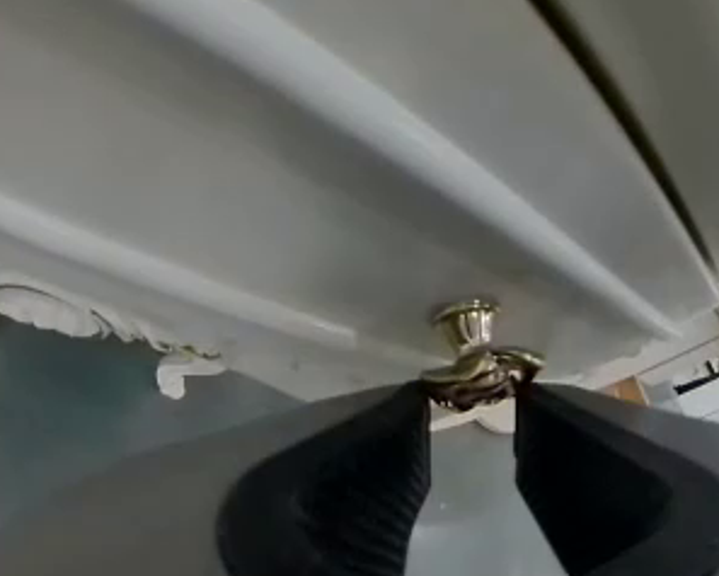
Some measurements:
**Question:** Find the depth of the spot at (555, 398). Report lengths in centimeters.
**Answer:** 8.5 cm

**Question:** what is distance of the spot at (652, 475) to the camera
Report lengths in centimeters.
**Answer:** 4.9 cm

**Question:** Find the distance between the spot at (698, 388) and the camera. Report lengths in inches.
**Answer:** 82.7 in

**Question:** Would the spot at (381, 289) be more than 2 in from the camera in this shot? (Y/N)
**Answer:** Y

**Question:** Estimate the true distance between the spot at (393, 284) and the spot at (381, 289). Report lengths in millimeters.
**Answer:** 4 mm

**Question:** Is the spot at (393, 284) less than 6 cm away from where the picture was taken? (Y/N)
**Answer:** N

